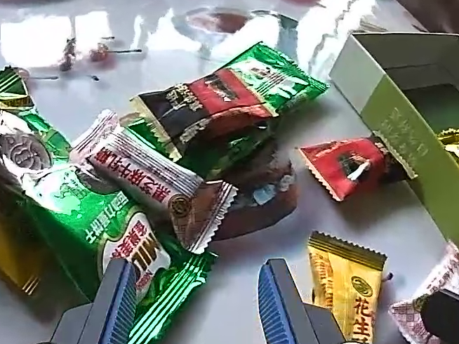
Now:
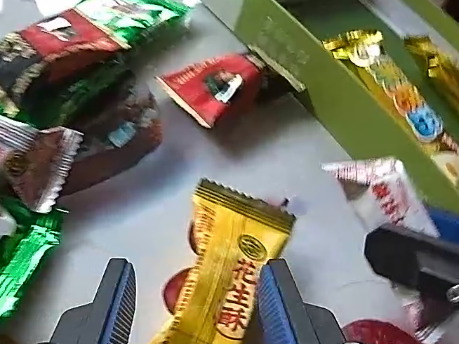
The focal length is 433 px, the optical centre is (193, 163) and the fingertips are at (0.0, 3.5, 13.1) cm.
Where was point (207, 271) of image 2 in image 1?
[337, 310]
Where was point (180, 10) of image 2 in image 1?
[317, 87]
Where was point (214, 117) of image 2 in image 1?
[345, 193]
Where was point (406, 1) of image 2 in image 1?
out of view
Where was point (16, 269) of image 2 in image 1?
[168, 299]
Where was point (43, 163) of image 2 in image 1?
[203, 210]
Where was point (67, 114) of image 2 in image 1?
[222, 168]
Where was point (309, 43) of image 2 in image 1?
[429, 137]
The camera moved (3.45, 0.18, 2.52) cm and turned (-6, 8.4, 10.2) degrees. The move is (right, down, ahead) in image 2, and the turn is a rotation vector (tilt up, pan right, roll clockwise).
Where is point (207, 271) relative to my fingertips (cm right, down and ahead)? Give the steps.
Match in image 1: (337, 310)
Lens distortion: too large to triangulate
Depth ≈ 13.4 cm
Right of the camera = (x - centre x) · depth / focal length = (207 - 193) · 13.4 / 433 = 0.4 cm
Down from the camera = (y - centre y) · depth / focal length = (271 - 163) · 13.4 / 433 = 3.3 cm
From the fingertips = (right, down, depth) - fingertips = (0.4, 3.3, 13.4) - (0.0, 3.5, 13.1) = (0.4, -0.2, 0.3) cm
Is that point where the fingertips would close? yes
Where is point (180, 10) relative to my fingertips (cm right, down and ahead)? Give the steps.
Match in image 1: (317, 87)
Lens distortion: too large to triangulate
Depth ≈ 22.9 cm
Right of the camera ≈ -0.7 cm
Down from the camera ≈ -8.4 cm
From the fingertips = (right, down, depth) - fingertips = (-0.7, -8.4, 22.9) - (0.0, 3.5, 13.1) = (-0.7, -11.9, 9.8) cm
Is that point where the fingertips would close? no
